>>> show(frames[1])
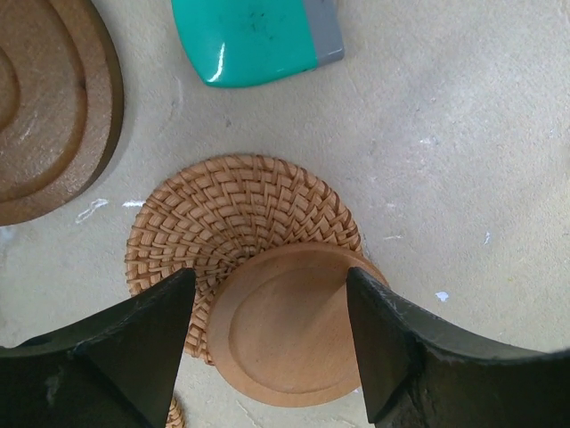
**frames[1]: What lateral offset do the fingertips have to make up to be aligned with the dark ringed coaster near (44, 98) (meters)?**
Left: 0.081 m

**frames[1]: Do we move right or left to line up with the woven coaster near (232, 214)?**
Left

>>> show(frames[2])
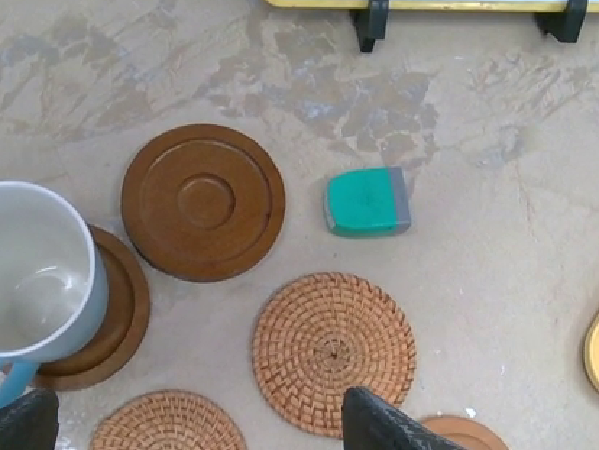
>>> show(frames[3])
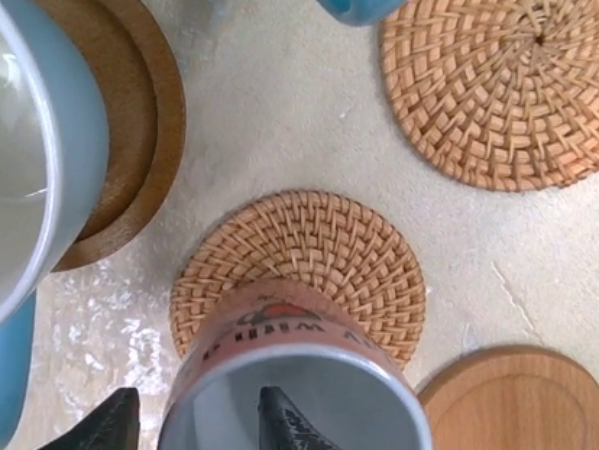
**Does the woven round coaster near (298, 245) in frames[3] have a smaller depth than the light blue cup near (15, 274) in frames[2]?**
Yes

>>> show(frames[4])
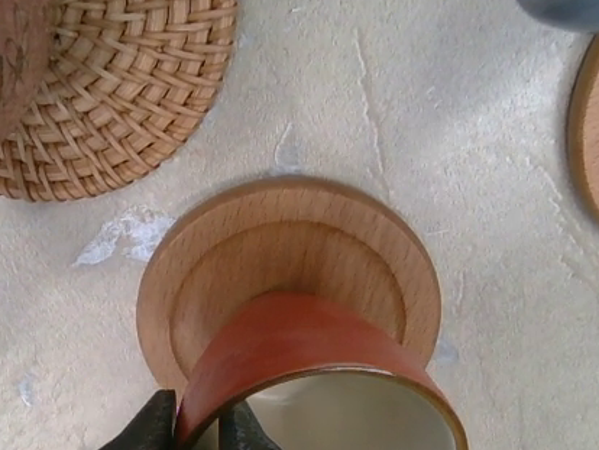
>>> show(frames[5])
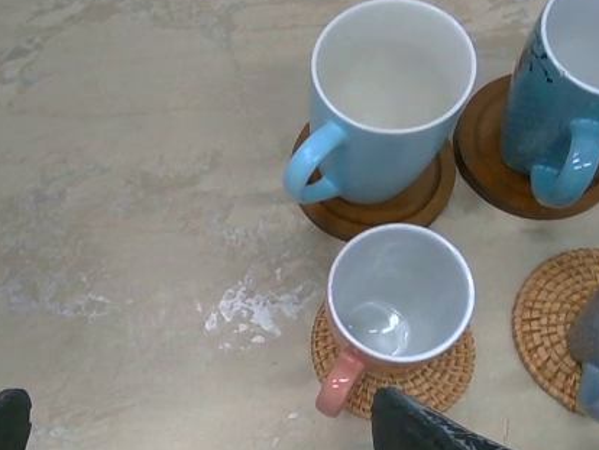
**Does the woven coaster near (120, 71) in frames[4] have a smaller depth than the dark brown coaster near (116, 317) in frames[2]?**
Yes

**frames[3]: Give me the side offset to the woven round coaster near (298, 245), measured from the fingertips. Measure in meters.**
Right: 0.035 m

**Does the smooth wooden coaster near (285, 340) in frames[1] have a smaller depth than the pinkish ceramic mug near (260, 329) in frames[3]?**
No

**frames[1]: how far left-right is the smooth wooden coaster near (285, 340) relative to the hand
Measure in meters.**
Right: 0.006 m

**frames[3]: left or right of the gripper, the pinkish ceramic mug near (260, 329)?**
Right

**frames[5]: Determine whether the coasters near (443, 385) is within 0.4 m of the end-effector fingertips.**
Yes

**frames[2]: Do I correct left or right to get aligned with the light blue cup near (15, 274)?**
Left

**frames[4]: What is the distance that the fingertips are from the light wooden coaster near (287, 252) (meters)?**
0.047 m

